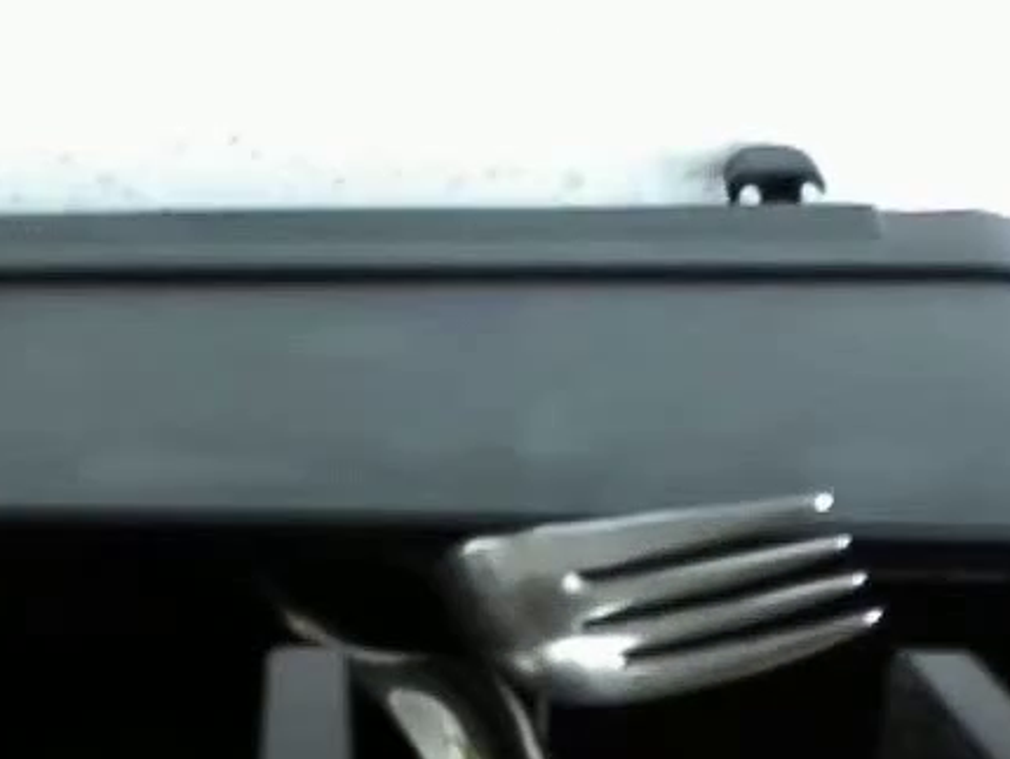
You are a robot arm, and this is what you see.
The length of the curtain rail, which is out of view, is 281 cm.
(1) How long is it, the object at pixel [665, 602] in mm? Roughly is fine.
Solution: 47
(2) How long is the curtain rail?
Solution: The curtain rail is 281 cm long.
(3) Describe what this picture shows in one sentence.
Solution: A shiny metal fork is seen close up in front of a grey horizontal panel, with a small dark rounded object on top of the panel and a bright white background above.
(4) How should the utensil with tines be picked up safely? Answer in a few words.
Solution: By the handle, avoiding the tines.
(5) Before I do anything, I need to know how wide the object at pixel [665, 602] is. (Unit: mm) Roughly is fine.
Solution: 22
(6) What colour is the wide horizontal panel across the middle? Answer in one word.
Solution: Grey
